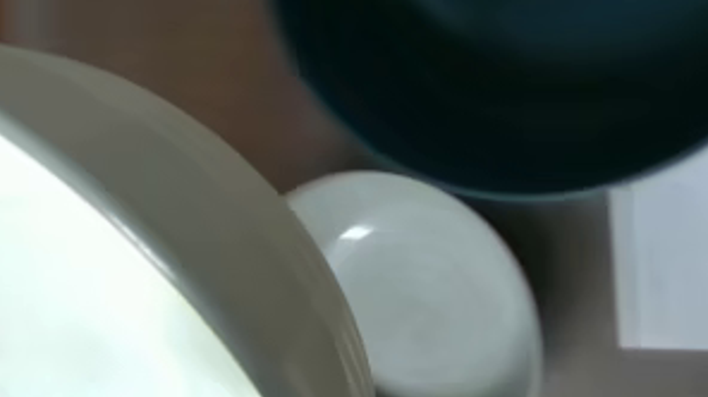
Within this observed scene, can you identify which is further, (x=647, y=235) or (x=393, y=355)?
(x=393, y=355)

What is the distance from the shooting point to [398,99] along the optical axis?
0.837 feet

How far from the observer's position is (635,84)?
0.255m

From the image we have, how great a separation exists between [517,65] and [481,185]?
0.075 m

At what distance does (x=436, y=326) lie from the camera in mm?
297

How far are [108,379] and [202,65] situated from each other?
26.4 centimetres

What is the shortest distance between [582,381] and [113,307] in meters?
0.222

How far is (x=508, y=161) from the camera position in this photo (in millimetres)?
235

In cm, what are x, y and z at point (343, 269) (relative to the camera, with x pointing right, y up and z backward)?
(-0.4, -2.8, -31.2)

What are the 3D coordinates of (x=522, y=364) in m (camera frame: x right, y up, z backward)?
(0.061, -0.060, -0.278)

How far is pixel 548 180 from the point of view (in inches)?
8.56

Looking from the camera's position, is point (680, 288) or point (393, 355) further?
point (393, 355)

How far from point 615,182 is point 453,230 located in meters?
0.092

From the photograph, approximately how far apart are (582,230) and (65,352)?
21.5 cm

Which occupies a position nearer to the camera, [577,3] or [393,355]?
[577,3]

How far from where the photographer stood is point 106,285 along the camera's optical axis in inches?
4.75

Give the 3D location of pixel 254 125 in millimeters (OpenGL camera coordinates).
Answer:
(-45, 34, -359)

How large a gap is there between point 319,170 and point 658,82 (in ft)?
0.497

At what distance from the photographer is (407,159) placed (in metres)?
0.227

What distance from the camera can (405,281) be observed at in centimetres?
30.1

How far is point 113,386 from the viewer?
0.127 meters
